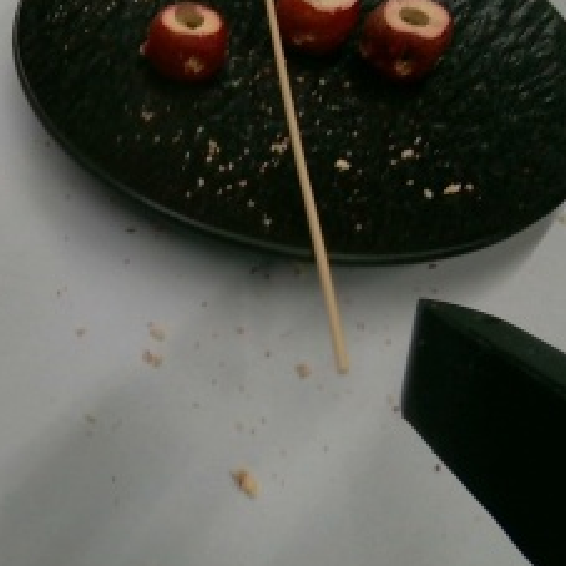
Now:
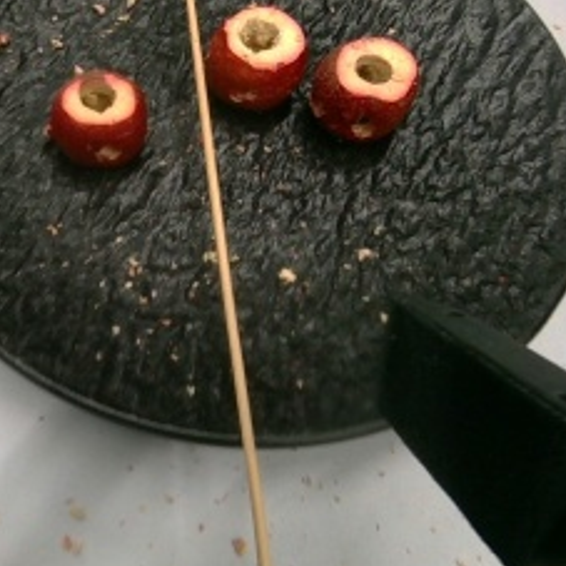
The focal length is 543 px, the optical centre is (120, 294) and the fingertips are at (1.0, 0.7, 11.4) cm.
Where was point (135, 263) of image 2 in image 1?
[215, 144]
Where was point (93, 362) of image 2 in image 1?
[183, 197]
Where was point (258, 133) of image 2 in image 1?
[314, 70]
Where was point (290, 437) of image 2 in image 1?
[355, 256]
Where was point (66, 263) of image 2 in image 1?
[157, 137]
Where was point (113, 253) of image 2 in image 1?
[195, 137]
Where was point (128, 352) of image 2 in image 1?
[212, 197]
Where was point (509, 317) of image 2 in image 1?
[535, 194]
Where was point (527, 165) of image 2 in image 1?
[542, 98]
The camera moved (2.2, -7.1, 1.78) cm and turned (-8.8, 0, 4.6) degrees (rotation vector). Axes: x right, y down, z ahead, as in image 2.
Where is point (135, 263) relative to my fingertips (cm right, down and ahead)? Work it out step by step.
Same point in image 1: (215, 144)
Lens distortion: small
Corrected for the turn = (215, 144) rotated by (8.8, 0, -4.6) degrees = (204, 42)
Disparity in y = 42 - 263 = -221 px
Pixels from centre = 42 - 294 = -252 px
Depth = (focal length × move down - pixels from centre × move ahead) / disparity = (543 × (-7.1) - (-252) × 1.78) / (-221) = (-3855.3 - (-448.56)) / (-221) = -3406.74 / (-221) = 15.4 cm
Right of the camera = (x - centre x) × depth / focal length = (135 - 120) × 15.4 / 543 = 0.4 cm
Down from the camera = (y - centre y) × depth / focal length = (263 - 294) × 15.4 / 543 = -0.9 cm
From the fingertips = (right, down, depth) - fingertips = (0.4, -0.9, 15.4) - (1.0, 0.7, 11.4) = (-0.6, -1.6, 4.0) cm
Would the fingertips close on that exact spot? no
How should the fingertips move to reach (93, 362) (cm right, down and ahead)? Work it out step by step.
Same point in image 1: (183, 197)
Lens distortion: small
Corrected for the turn = (183, 197) rotated by (8.8, 0, -4.6) degrees = (174, 103)
Disparity in y = 103 - 362 = -259 px
Pixels from centre = 103 - 294 = -191 px
Depth = (focal length × move down - pixels from centre × move ahead) / disparity = (543 × (-7.1) - (-191) × 1.78) / (-259) = (-3855.3 - (-339.98)) / (-259) = -3515.32 / (-259) = 13.6 cm
Right of the camera = (x - centre x) × depth / focal length = (93 - 120) × 13.6 / 543 = -0.7 cm
Down from the camera = (y - centre y) × depth / focal length = (362 - 294) × 13.6 / 543 = 1.7 cm
From the fingertips = (right, down, depth) - fingertips = (-0.7, 1.7, 13.6) - (1.0, 0.7, 11.4) = (-1.7, 1.0, 2.2) cm
Would the fingertips close on that exact spot? no
